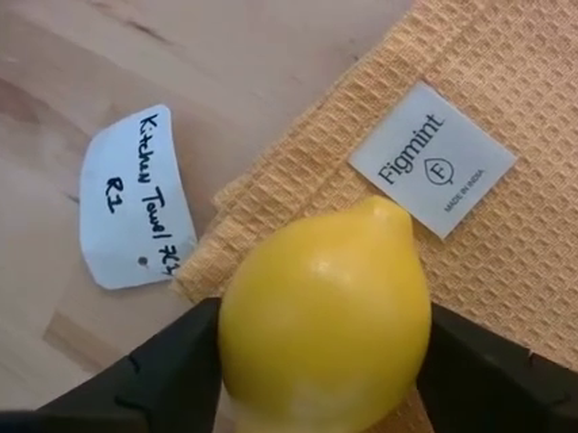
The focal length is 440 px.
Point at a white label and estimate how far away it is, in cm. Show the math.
Location: (136, 196)
Opposite edges: (114, 124), (147, 283)
Apparent size = √((147 − 114)² + (283 − 124)²) = 162 px
Real size ≈ 4.7 cm
Depth = focal length × real size / apparent size = 440 × 4.7 / 162 = 12.8 cm
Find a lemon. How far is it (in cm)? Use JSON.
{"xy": [321, 340], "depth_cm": 8.1}
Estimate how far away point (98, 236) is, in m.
0.13
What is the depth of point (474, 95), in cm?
10.3
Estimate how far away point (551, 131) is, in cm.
10.4
